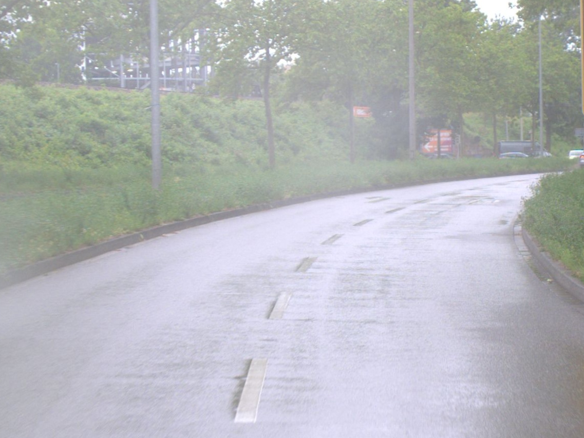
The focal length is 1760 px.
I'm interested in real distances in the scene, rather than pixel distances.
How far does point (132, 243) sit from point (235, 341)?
1194cm

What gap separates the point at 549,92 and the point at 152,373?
31.2 meters

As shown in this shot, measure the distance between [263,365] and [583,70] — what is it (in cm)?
3071

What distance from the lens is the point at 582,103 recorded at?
41677mm

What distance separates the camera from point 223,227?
3109 centimetres

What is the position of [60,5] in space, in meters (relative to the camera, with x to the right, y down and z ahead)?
(-7.20, -6.60, 54.63)

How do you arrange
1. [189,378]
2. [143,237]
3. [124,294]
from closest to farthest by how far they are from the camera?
[189,378], [124,294], [143,237]

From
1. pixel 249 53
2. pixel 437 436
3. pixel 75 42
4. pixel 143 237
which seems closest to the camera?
pixel 437 436

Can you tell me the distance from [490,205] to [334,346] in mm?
28948

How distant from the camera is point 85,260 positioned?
22.5m

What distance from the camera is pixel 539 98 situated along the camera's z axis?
41.9m

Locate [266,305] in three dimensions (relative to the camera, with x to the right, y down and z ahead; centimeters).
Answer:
(-25, 83, 1705)

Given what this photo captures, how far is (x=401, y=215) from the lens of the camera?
42.3 m

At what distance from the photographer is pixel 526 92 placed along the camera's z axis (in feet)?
137

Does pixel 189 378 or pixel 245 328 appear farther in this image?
pixel 245 328

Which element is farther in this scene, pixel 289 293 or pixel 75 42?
pixel 75 42

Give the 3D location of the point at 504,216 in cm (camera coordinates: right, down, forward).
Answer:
(507, -4, 4208)

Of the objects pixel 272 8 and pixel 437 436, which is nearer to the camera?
pixel 437 436

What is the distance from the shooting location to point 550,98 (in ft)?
137

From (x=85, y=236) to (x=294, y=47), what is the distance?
2171 inches

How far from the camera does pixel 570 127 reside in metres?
41.8

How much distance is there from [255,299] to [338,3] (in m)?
63.3

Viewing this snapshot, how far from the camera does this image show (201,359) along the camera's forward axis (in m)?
12.5
